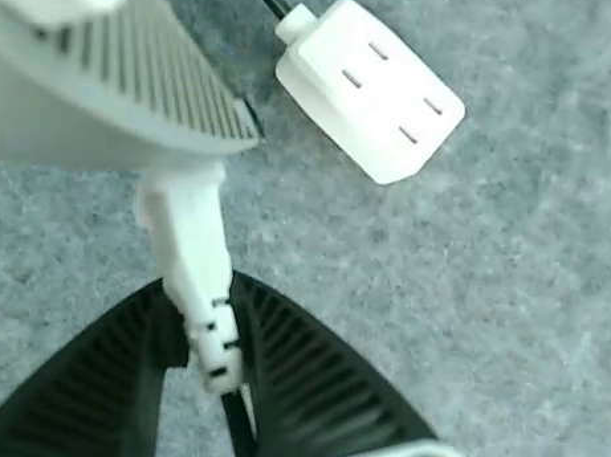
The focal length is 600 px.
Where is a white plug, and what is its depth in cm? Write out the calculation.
Position in the image: (351, 74)
Edge pixels: (290, 13), (431, 154)
Span in the image = √((431 - 290)² + (154 - 13)²) = 199 px
Actual span ≈ 5.6 cm
Distance = focal length · actual span / span in the image = 600 · 5.6 / 199 = 16.9 cm
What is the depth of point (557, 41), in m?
0.189
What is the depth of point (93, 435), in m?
0.084
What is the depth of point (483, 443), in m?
0.184
